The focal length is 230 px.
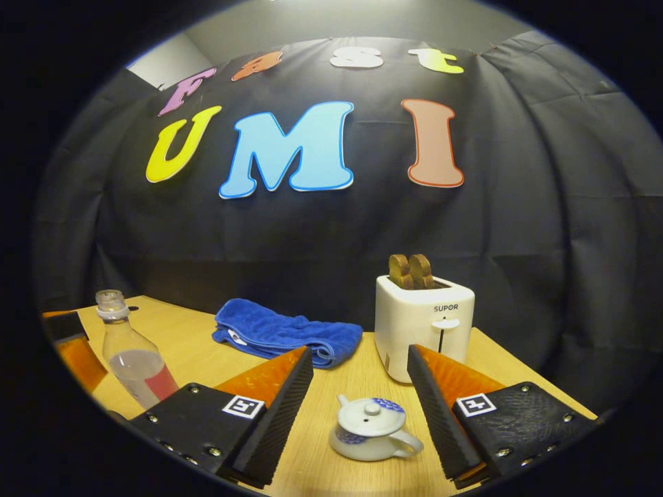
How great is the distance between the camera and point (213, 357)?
33.4cm

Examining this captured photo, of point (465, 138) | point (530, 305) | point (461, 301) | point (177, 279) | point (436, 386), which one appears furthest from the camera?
point (177, 279)

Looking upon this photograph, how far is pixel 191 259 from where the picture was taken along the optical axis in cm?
55.0

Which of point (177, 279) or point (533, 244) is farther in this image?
point (177, 279)

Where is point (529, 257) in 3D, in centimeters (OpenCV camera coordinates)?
(48.2, 2.0, 37.7)

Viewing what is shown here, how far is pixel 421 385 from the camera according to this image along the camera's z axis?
0.302 ft

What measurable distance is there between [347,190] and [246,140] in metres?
0.340

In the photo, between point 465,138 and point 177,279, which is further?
point 177,279

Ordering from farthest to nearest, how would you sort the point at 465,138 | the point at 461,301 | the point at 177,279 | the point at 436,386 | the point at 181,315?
the point at 177,279 > the point at 181,315 > the point at 465,138 > the point at 461,301 > the point at 436,386

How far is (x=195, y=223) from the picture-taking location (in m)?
0.541

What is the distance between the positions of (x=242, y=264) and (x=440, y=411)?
0.545 metres

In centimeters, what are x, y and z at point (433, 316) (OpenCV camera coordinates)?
(12.7, 9.8, 24.3)

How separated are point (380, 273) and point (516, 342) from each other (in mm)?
436

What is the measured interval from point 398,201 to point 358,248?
160 mm

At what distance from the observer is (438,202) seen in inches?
19.29

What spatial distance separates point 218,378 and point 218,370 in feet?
0.090

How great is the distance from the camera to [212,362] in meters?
0.314

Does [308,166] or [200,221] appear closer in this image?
[308,166]

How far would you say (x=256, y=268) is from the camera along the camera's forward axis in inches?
20.78

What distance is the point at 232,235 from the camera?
1.732 ft

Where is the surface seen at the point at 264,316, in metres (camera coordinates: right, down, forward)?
(-0.171, 0.188, 0.504)

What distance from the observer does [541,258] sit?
347 millimetres

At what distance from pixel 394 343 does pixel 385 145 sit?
50.3cm
